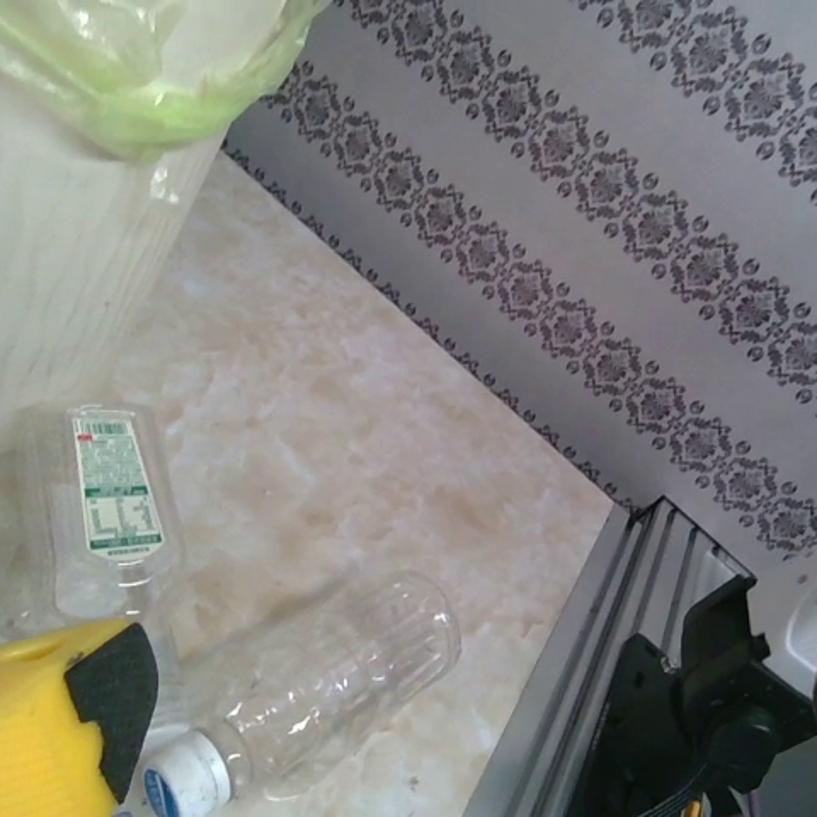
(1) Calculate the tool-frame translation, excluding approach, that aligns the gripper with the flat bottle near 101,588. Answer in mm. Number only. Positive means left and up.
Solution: 164, -120
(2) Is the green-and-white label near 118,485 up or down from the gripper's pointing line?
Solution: down
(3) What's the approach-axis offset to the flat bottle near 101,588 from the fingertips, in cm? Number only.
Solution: 15.2
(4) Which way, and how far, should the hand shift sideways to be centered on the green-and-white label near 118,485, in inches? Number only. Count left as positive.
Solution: 6.6
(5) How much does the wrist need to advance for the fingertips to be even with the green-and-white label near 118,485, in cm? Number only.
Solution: 18.9
